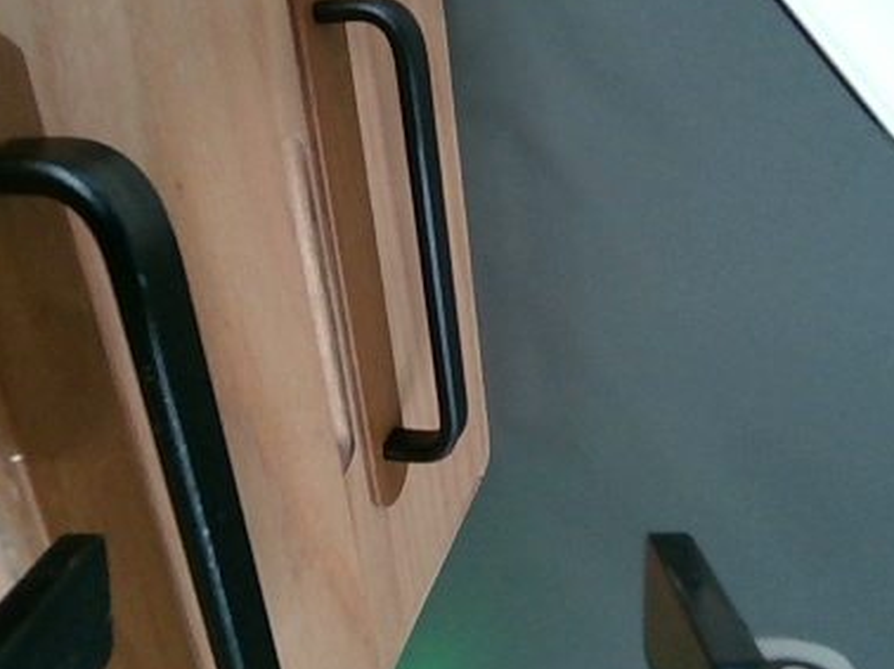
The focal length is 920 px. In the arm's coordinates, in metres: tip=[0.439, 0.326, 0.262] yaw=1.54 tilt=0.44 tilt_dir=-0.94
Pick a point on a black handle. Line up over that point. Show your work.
Black handle: pixel (384, 13)
Going straight down, the gripper lands at: (627, 125)
Offset right in the image ~ -0.057 m
Offset up in the image ~ 0.065 m
Image right, in the arm's axes = (cos(yaw), sin(yaw)) = (cos(1.54), sin(1.54)) = (0.031, 1.000)
Image up, in the arm's axes = (-sin(yaw), cos(yaw)) = (-1.000, 0.031)
Move = offset right * image right + offset up * image up = -0.057 * (0.031, 1.000) + 0.065 * (-1.000, 0.031) = (-0.067, -0.055) m
Goal = tip + move = (0.439, 0.326) + (-0.067, -0.055) = (0.372, 0.271) m
Length of the move = sqrt((-0.067)**2 + (-0.055)**2) = 0.087 m
Lined up before the move (within 0.02 m)? 0.087 >= 0.02, so no
